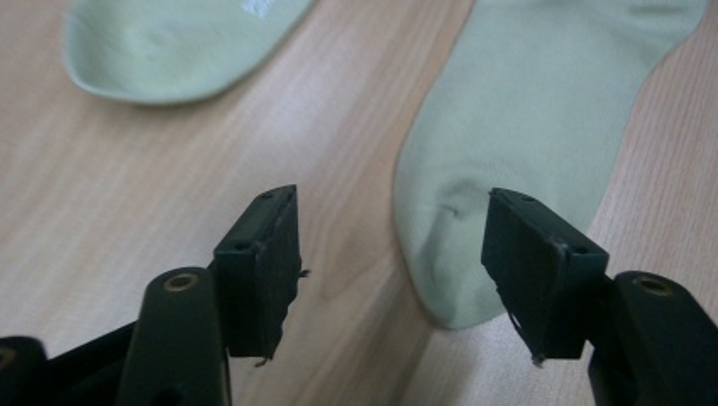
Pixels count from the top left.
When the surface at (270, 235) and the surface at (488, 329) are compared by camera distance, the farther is the surface at (488, 329).
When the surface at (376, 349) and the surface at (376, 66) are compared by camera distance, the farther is the surface at (376, 66).
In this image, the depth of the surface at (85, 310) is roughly 12.3 cm.
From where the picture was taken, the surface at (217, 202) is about 13.5 cm away.
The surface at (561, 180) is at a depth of 13.5 cm.
